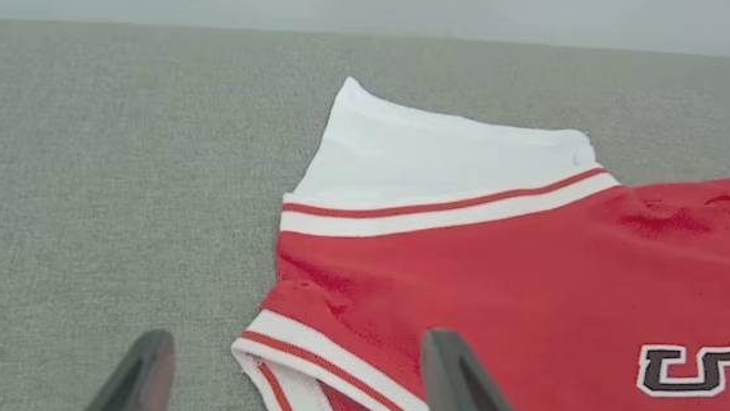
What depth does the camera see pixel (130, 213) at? Somewhere near 10.2 inches.
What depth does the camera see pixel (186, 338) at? Somewhere near 8.6 inches.
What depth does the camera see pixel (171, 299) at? Somewhere near 9.0 inches.
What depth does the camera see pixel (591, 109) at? Somewhere near 15.2 inches.
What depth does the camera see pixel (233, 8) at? Somewhere near 22.2 inches.
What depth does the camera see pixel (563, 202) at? Somewhere near 11.5 inches.
